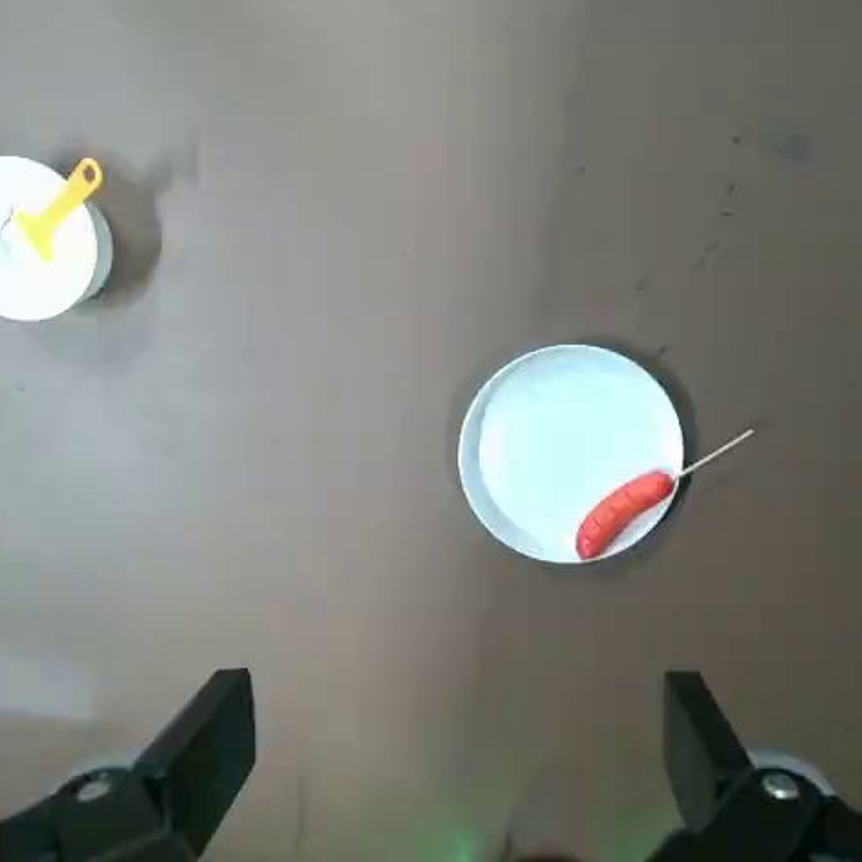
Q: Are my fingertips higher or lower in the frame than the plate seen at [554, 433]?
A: Lower
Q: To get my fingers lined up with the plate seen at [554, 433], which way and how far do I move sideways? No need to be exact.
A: Right: 5 cm
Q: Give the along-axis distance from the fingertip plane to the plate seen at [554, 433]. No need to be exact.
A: 43 cm
